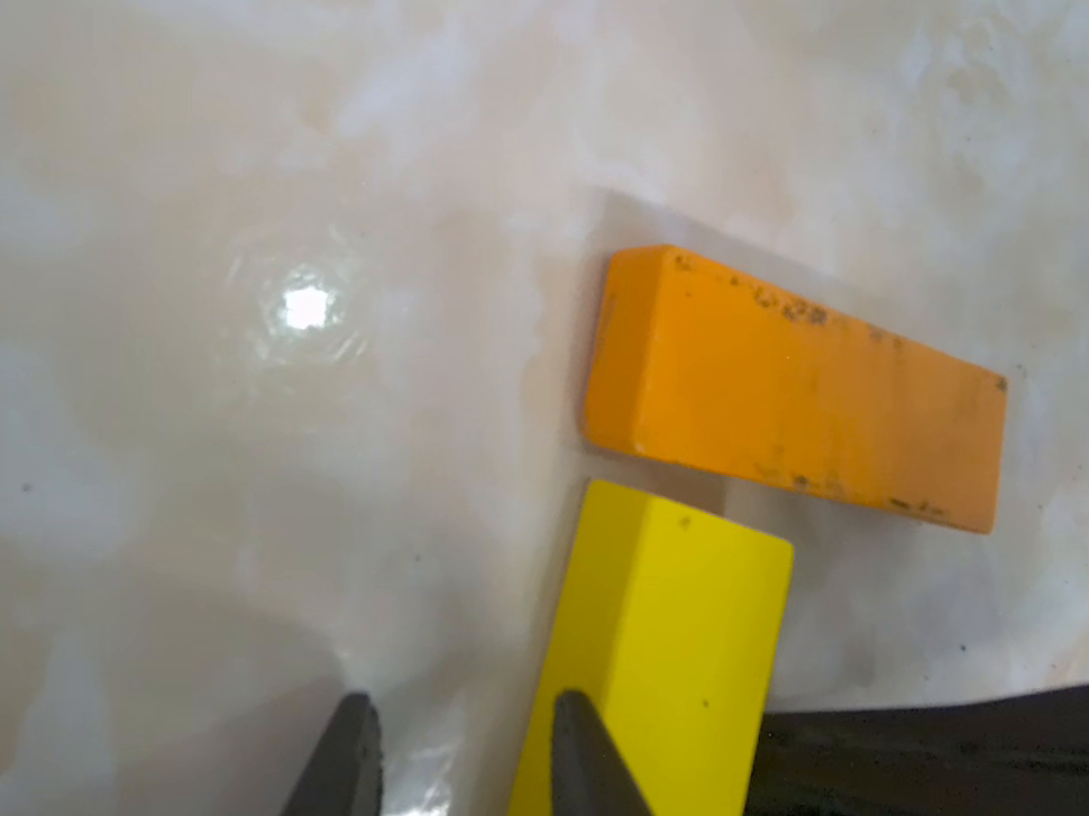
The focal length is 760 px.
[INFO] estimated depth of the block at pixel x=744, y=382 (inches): 4
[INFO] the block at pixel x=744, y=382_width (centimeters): 3
